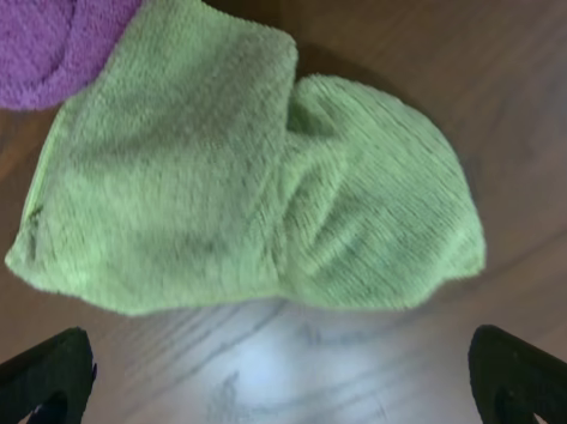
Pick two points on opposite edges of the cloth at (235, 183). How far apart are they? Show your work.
Real size: about 24.3 cm
Endpoints: (54, 122), (483, 268)
Size in the image = sqrt((483 - 54)^2 + (268 - 122)^2) = 453 px
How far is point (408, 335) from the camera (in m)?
0.235
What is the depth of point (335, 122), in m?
0.183
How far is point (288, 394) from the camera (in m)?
0.247
